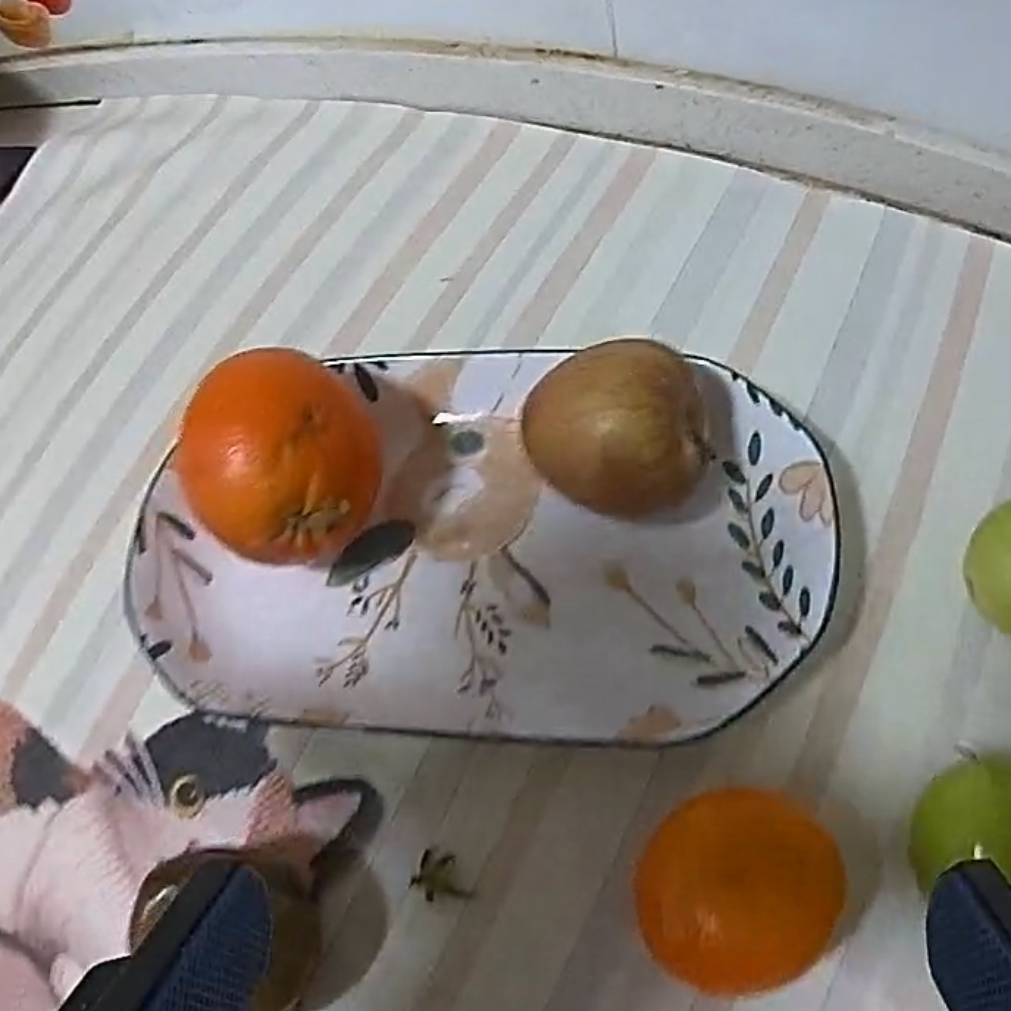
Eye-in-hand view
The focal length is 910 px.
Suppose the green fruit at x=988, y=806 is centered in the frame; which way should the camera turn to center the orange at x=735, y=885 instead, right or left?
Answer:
left
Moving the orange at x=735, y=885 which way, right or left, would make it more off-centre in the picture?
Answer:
right
